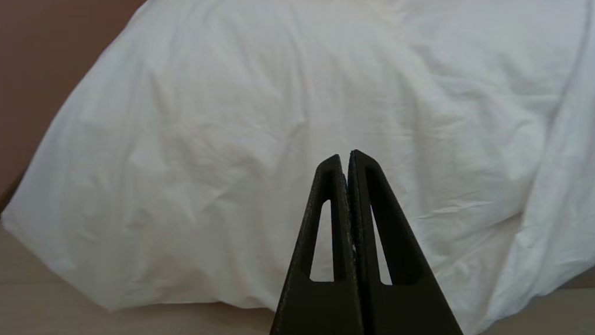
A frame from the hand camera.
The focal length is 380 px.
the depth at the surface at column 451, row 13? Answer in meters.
0.499 m

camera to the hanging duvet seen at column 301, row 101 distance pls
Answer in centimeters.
48.4 cm

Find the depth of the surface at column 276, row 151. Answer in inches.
19.4 in

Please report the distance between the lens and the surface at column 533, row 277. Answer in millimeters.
436 mm

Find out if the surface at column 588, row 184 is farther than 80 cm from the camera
nope

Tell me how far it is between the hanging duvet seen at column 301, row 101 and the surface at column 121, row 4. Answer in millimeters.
1854 mm

